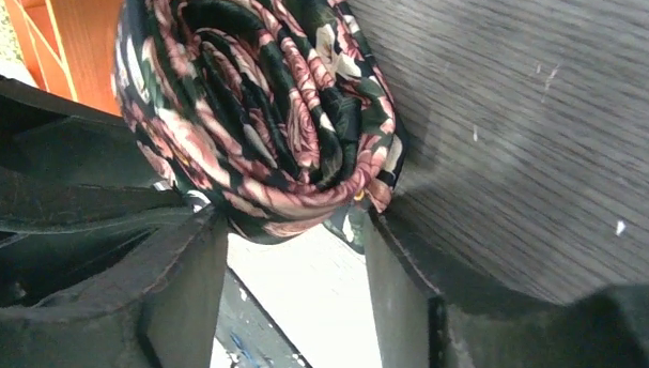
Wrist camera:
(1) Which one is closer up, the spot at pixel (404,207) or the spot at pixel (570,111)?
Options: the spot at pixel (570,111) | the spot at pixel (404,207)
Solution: the spot at pixel (570,111)
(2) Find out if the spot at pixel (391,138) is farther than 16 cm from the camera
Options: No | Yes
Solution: No
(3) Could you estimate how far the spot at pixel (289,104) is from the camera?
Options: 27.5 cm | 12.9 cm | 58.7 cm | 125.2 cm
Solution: 12.9 cm
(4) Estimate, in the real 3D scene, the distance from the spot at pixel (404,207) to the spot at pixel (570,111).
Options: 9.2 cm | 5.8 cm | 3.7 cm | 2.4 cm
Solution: 5.8 cm
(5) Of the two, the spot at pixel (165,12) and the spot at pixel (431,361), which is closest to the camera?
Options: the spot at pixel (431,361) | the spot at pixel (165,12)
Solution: the spot at pixel (431,361)
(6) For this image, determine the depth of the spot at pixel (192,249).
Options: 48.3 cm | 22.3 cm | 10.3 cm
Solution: 10.3 cm
